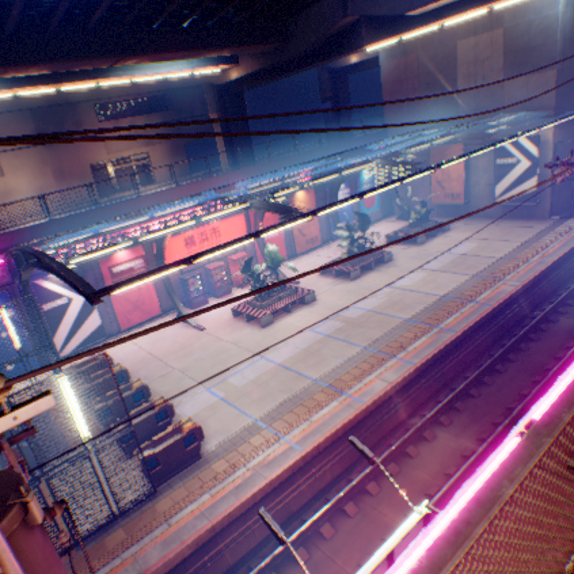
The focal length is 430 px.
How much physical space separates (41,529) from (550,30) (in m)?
34.1

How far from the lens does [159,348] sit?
2179 centimetres

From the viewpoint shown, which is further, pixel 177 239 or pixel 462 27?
pixel 462 27

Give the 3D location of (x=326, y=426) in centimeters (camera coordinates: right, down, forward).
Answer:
(124, 463, 1428)

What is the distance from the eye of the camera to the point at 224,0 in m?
22.5

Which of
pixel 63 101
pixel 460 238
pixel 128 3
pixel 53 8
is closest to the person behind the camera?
pixel 53 8

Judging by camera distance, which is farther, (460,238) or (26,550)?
(460,238)

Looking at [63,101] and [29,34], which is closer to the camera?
[29,34]

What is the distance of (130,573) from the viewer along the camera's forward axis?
1012 centimetres

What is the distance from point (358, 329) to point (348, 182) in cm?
1774

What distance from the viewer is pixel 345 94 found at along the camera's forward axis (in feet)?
152

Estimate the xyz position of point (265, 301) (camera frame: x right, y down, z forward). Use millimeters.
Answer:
(-1231, 841, 22907)

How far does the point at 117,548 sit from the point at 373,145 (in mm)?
25440

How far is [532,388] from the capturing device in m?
16.6

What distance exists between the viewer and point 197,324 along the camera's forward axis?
77.0ft

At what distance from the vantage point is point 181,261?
11.1m

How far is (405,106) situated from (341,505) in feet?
103

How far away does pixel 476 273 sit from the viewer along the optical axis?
2433 centimetres

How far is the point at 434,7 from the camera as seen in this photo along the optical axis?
73.5 feet

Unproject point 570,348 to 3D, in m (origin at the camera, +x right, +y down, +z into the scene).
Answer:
(11.33, 2.52, 18.56)

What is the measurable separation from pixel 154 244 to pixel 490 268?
61.3ft

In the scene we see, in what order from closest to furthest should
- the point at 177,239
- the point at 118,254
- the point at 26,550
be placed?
1. the point at 26,550
2. the point at 118,254
3. the point at 177,239

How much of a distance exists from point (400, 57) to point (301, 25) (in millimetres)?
10539
